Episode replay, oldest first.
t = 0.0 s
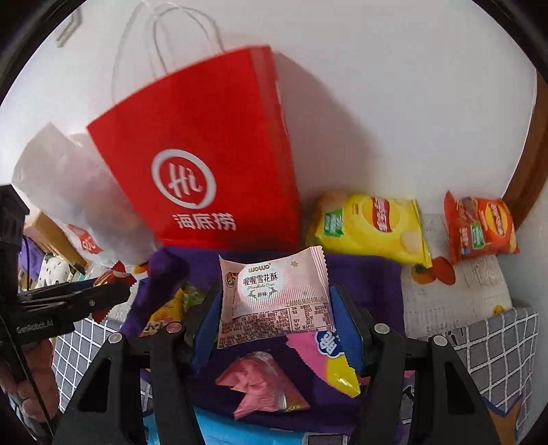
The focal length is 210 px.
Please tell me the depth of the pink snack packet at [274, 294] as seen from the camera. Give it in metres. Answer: 0.105
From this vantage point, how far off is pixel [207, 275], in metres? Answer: 0.307
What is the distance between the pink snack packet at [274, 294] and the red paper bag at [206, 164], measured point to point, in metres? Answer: 0.153
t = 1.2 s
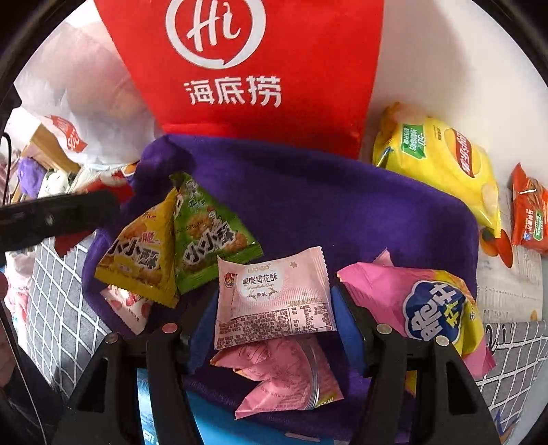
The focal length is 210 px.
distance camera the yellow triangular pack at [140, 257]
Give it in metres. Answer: 0.127
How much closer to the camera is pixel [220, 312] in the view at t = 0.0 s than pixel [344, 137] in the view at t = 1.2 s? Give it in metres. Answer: 0.052
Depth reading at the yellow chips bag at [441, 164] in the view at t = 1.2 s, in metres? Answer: 0.152
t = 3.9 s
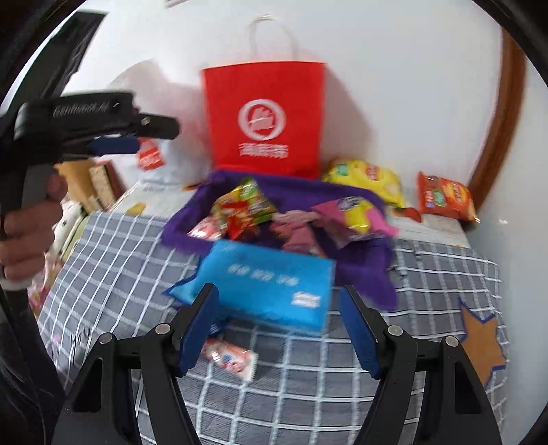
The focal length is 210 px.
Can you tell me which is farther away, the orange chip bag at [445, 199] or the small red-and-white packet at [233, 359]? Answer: orange chip bag
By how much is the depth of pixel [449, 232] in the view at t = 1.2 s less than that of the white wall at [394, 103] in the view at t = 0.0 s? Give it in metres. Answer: 0.062
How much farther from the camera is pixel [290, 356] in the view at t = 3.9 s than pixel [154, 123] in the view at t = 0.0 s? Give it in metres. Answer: 0.056
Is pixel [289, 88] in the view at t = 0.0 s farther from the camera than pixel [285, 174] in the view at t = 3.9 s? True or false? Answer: false
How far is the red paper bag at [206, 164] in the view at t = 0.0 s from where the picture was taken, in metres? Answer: 0.197
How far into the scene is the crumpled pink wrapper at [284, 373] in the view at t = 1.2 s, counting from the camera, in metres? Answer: 0.089
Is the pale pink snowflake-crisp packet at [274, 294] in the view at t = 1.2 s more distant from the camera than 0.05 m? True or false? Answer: true
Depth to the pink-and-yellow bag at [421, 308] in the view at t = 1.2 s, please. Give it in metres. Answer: 0.081
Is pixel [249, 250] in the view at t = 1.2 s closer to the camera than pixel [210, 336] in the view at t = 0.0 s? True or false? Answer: false
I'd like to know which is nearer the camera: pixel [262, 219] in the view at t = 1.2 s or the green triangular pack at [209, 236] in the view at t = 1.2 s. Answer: green triangular pack at [209, 236] in the view at t = 1.2 s
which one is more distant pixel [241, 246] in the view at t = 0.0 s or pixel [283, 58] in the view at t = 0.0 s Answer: pixel [241, 246] in the view at t = 0.0 s
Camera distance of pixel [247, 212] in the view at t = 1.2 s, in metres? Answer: 0.191
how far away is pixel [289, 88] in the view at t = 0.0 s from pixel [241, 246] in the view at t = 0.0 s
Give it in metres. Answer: 0.219
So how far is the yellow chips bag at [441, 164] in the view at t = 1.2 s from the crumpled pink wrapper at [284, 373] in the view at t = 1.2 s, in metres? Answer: 0.216
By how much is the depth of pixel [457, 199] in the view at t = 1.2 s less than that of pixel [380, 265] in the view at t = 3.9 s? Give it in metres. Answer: 0.124
